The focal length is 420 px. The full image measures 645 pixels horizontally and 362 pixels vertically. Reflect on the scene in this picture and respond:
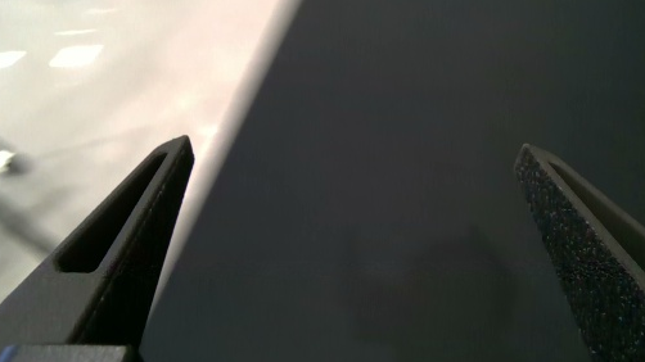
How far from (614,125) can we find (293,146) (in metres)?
0.299

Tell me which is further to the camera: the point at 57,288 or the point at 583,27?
the point at 583,27

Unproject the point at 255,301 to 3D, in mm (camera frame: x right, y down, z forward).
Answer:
(-56, 100, 349)

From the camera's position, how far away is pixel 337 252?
14.09 inches

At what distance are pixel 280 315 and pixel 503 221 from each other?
0.641 ft

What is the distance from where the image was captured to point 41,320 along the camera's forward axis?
67mm

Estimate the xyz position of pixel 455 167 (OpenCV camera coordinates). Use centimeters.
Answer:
(12.1, -1.2, 38.0)

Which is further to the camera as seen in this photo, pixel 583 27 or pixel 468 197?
pixel 583 27

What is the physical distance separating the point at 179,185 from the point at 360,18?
19.29 inches

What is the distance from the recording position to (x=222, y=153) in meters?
0.453

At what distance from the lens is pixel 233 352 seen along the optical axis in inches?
12.96

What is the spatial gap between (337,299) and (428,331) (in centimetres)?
7.3

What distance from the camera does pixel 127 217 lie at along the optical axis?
93 mm

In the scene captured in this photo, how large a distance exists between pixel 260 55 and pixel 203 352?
0.365 m

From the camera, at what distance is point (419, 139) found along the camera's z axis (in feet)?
1.333

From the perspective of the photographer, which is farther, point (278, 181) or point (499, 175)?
point (278, 181)

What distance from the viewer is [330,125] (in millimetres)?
441

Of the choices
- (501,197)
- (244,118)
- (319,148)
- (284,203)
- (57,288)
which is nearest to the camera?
(57,288)

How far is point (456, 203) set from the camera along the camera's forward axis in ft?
1.178

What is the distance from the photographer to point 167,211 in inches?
3.96

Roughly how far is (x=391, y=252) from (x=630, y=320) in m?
0.271

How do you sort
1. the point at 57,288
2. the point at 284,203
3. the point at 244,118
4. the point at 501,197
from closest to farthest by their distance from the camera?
the point at 57,288, the point at 501,197, the point at 284,203, the point at 244,118

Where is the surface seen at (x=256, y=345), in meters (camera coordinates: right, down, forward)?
(-0.052, 0.128, 0.328)
